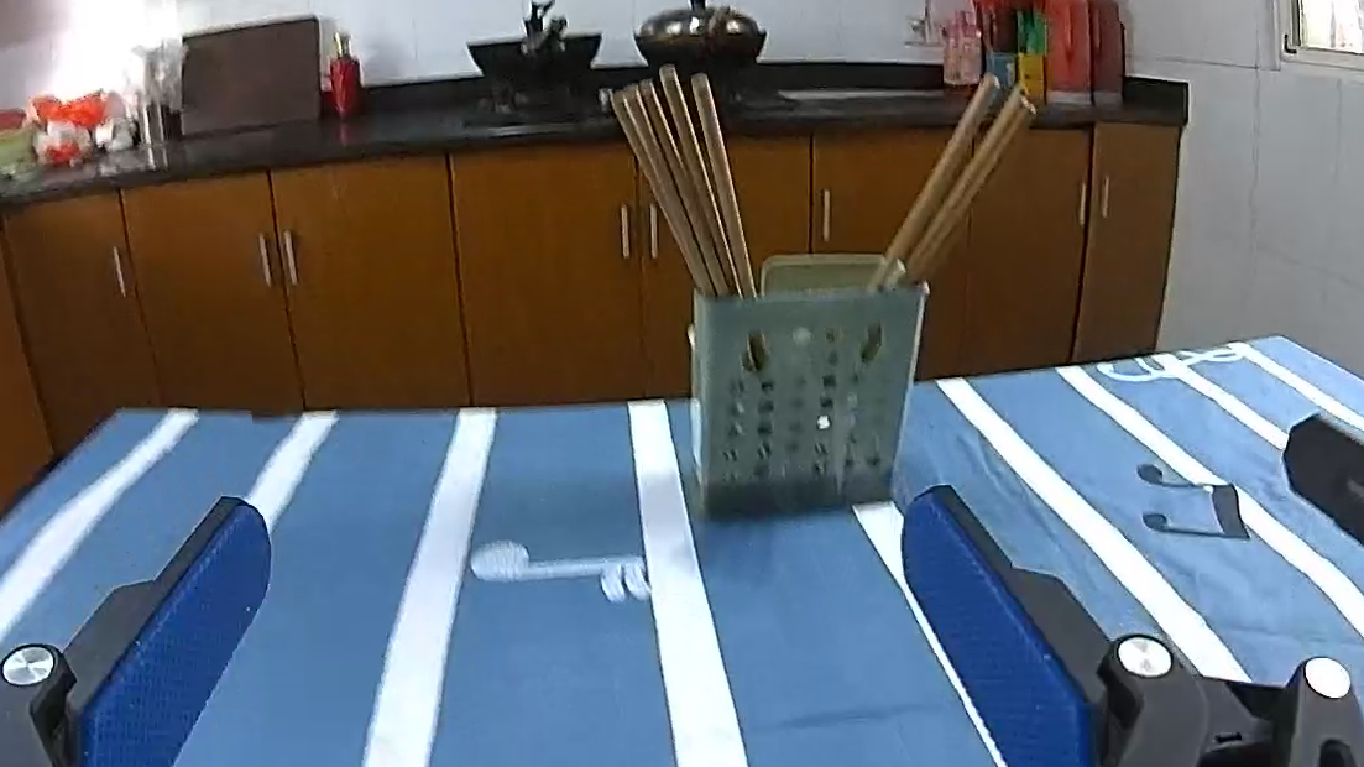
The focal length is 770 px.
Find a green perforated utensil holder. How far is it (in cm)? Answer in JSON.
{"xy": [805, 365], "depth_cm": 41.2}
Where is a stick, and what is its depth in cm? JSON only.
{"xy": [626, 103], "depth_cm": 34.0}
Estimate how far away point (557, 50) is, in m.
1.605
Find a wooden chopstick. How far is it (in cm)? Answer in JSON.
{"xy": [736, 231], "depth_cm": 37.5}
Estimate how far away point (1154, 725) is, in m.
0.049
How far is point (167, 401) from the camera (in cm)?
158.7
